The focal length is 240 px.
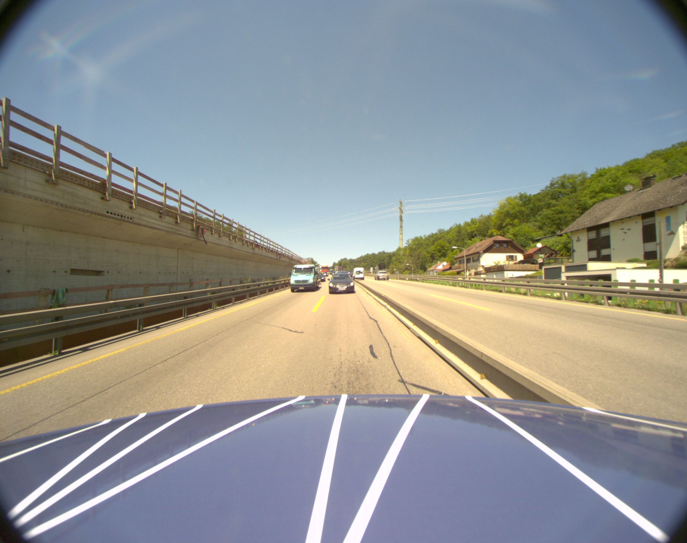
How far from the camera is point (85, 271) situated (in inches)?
354

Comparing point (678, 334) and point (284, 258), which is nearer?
point (678, 334)

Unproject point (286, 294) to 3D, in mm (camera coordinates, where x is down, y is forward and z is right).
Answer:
(1572, 18777, -4571)

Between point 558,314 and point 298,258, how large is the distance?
1927 inches

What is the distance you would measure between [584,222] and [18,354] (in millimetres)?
52832

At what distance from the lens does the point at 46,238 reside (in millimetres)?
7785

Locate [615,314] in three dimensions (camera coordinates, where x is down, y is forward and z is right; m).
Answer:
(1.33, 7.93, 8.91)

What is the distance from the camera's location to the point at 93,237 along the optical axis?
919cm

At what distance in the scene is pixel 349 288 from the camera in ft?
53.1

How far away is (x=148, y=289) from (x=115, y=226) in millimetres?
2634

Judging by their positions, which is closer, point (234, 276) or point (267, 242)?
point (234, 276)

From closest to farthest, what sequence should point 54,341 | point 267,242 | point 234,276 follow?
point 54,341, point 234,276, point 267,242

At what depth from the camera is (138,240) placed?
10.9 m

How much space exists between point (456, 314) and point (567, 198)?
3925 inches

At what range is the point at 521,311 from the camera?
8.88 metres

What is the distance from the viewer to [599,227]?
108ft

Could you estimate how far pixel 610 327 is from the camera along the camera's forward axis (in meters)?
6.48

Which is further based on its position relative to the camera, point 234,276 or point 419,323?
point 234,276

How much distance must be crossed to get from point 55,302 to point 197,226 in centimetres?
845

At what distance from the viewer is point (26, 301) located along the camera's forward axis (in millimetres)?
6069

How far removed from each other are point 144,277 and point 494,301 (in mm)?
17012

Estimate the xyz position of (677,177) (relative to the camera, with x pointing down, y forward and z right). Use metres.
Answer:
(-11.32, 28.40, 39.09)

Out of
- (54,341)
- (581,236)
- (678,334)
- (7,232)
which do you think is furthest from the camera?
(581,236)
